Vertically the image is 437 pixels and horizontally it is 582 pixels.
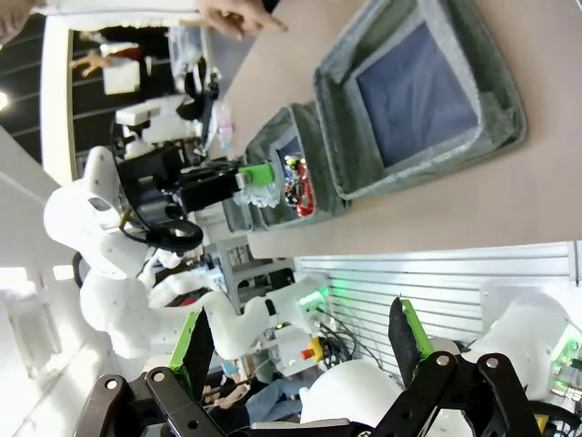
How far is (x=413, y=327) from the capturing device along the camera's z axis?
0.372 ft

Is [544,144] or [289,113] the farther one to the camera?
[289,113]

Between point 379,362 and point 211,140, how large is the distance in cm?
164.2

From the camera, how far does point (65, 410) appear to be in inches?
86.61

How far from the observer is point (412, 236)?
0.489 metres

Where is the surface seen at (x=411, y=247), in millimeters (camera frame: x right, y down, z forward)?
(191, 33, 494)

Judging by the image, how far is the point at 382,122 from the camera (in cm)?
47.9

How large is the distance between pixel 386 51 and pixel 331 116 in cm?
14.0

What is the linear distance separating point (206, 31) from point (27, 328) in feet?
8.834

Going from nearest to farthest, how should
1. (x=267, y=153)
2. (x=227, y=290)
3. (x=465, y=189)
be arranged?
(x=465, y=189), (x=267, y=153), (x=227, y=290)

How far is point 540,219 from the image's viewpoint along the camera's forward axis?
287 millimetres

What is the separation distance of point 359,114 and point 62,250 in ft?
14.738

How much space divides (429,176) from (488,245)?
11.6 centimetres

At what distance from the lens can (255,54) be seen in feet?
2.738

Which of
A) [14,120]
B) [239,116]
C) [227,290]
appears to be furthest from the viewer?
[14,120]

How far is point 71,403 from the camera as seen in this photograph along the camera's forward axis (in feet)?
7.838

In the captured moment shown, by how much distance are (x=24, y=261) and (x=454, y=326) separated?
3.429m

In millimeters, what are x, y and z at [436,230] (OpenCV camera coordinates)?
(210, 7, 441)

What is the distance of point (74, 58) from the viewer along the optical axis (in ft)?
14.628

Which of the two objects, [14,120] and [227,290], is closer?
[227,290]

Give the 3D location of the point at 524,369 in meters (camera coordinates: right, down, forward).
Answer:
(0.296, 0.180, 0.313)

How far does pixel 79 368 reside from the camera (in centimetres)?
300.5

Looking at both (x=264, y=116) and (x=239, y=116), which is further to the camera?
(x=239, y=116)
